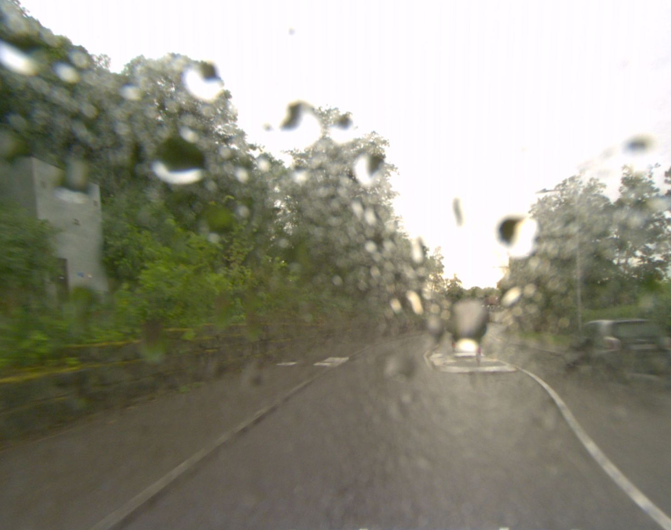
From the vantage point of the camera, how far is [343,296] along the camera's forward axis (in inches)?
1417

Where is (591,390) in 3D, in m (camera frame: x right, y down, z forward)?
(5.90, 2.89, 8.86)

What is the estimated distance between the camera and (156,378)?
339 inches

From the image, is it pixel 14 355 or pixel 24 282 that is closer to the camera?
pixel 14 355

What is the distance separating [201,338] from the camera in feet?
37.4

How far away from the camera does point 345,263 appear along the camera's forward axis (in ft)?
138

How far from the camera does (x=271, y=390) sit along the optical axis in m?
9.91

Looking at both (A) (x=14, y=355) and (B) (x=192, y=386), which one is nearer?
(A) (x=14, y=355)

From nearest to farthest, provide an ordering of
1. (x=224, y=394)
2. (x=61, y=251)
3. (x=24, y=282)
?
(x=224, y=394)
(x=24, y=282)
(x=61, y=251)

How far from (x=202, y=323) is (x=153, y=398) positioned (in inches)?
157

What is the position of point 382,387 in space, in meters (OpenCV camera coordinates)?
(1.23, 3.18, 10.36)

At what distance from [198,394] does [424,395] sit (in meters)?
5.21

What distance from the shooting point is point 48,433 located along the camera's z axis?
5.65 meters

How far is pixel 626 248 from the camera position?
139ft

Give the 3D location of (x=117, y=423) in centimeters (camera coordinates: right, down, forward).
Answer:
(-353, 259, 673)

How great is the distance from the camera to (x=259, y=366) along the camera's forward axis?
574 inches

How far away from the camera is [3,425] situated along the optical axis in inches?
203

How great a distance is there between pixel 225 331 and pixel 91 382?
6093 mm

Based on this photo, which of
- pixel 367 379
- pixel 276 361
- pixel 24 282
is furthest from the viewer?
pixel 276 361

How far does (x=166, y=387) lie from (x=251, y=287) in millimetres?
10994

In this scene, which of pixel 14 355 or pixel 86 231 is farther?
pixel 86 231

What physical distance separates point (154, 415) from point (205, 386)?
10.8 feet

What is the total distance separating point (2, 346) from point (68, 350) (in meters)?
1.16
